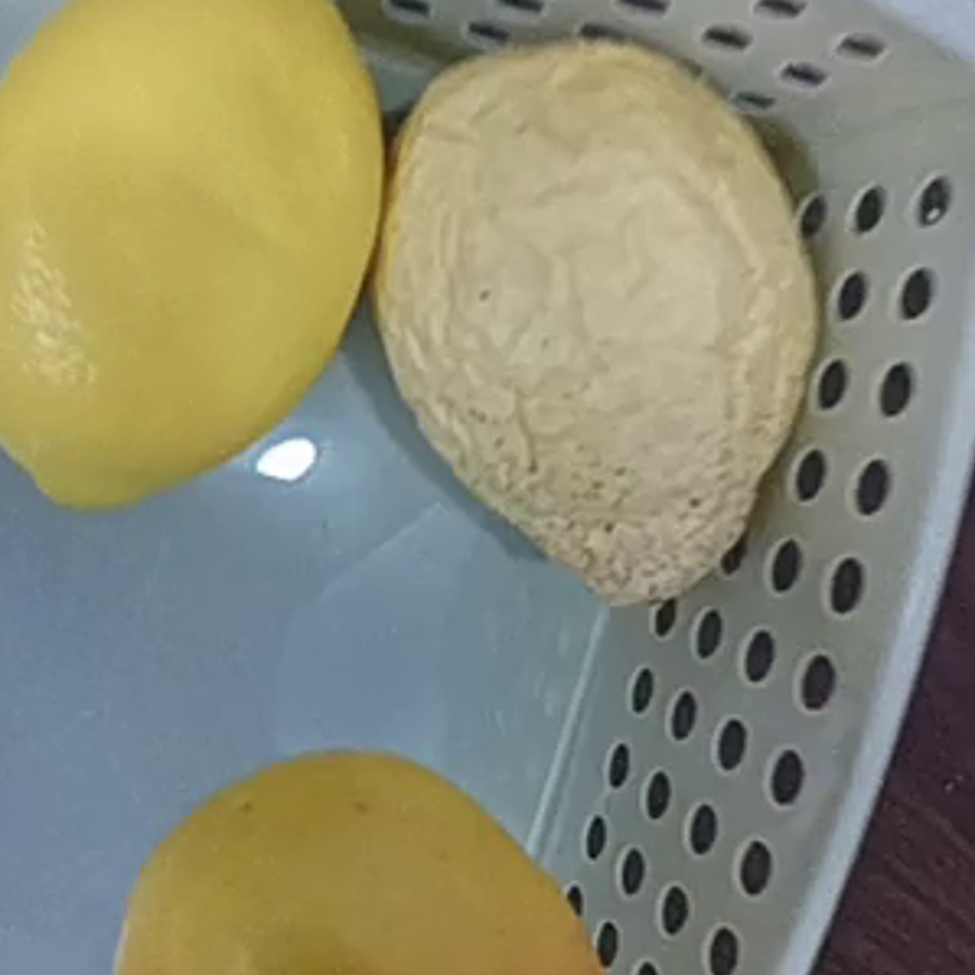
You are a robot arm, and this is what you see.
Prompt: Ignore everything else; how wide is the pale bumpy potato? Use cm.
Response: 7.1 cm.

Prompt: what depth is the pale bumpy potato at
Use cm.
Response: 13.7 cm.

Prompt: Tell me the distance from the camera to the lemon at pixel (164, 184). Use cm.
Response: 13.7 cm.

